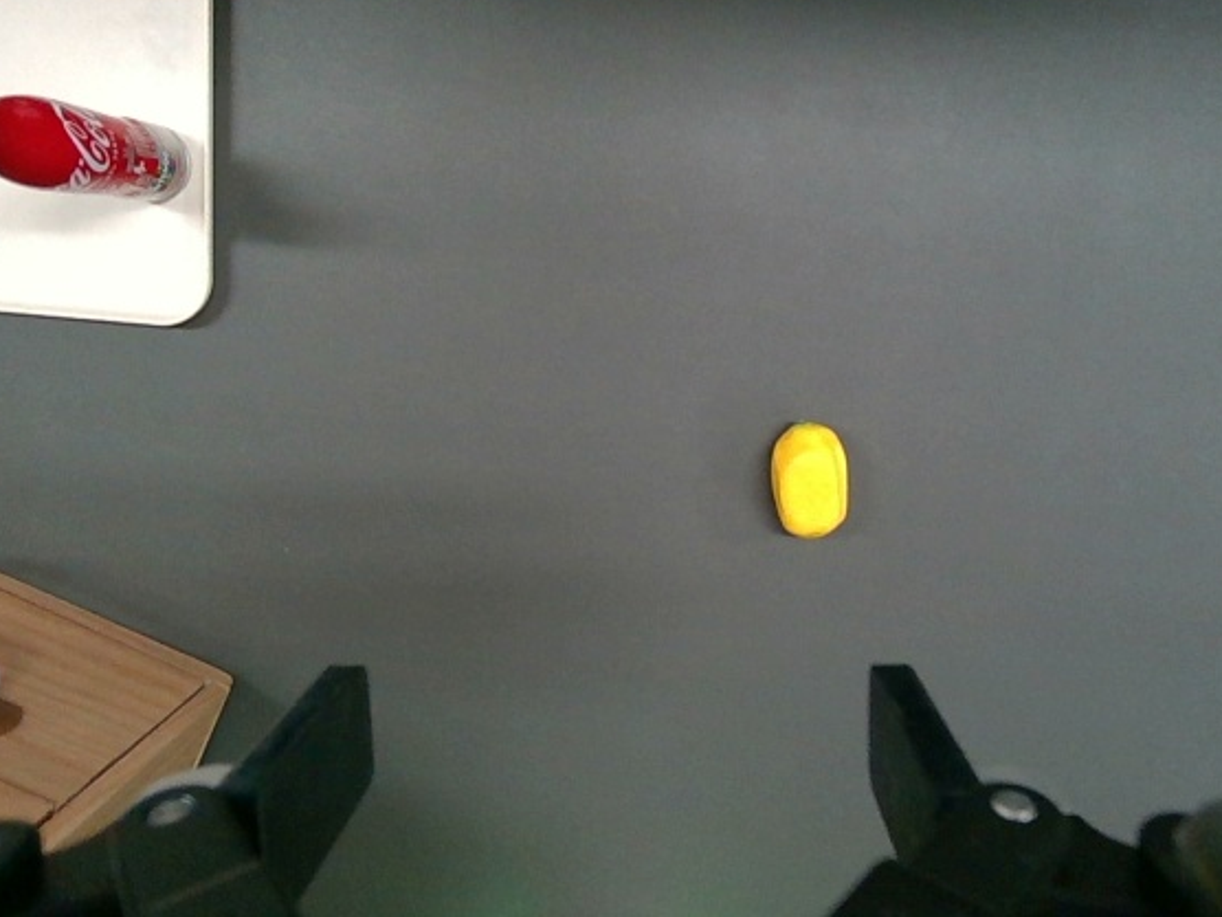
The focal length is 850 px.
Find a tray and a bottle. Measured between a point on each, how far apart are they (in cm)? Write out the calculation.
Tray: pixel (78, 5), depth: about 55.9 cm
Bottle: pixel (34, 141), depth: about 44.6 cm
Difference across the image: about 13.6 cm
Depth difference = 55.9 - 44.6 = 11.3 cm
Distance = sqrt(difference across the image^2 + depth difference^2) = sqrt(13.6^2 + 11.3^2) = 17.7 cm
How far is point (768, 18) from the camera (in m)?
0.56
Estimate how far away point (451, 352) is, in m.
0.60
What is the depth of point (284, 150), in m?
0.57
